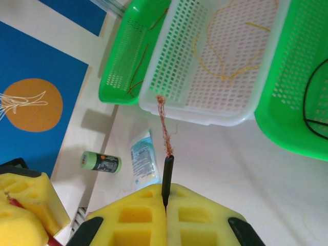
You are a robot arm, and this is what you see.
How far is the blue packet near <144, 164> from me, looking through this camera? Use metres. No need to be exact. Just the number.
0.51
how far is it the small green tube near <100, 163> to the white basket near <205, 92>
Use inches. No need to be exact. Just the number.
13
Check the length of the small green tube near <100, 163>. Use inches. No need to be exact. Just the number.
5
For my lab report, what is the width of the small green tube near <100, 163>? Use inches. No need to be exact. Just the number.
2
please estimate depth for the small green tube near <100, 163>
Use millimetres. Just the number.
558
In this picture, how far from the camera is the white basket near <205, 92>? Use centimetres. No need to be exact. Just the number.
44
